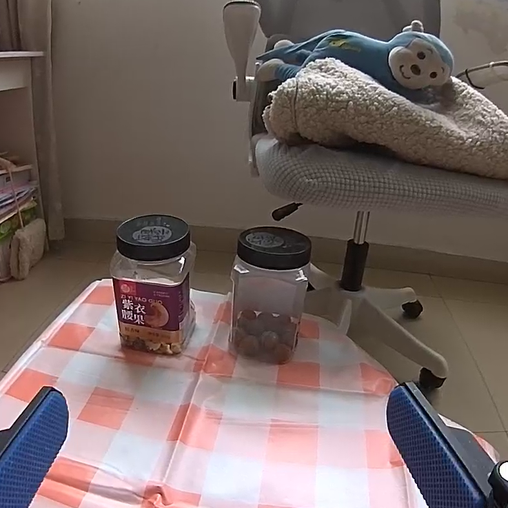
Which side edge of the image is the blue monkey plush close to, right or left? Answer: Right.
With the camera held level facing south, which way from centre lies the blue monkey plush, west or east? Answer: West.
